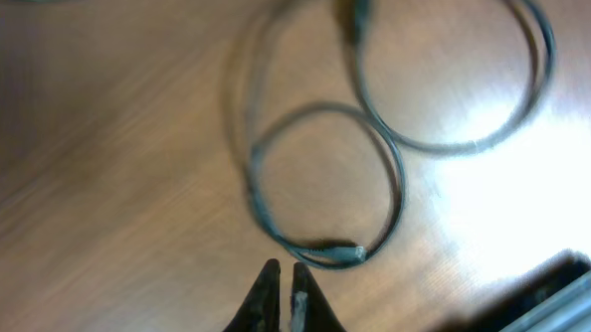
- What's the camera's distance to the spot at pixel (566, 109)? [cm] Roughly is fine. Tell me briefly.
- Maybe 26 cm.
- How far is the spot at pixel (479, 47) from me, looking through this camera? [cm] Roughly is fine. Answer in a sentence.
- Its depth is about 25 cm.
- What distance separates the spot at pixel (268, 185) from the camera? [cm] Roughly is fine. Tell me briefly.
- Close to 27 cm.
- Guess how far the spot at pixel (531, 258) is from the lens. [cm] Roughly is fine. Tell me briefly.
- Roughly 28 cm from the viewpoint.
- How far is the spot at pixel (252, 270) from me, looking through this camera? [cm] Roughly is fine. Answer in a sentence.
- It's about 28 cm away.
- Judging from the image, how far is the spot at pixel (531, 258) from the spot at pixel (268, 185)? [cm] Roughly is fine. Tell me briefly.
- Estimated: 23 cm.
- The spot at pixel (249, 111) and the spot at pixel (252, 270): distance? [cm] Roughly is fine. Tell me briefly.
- Straight line: 14 cm.
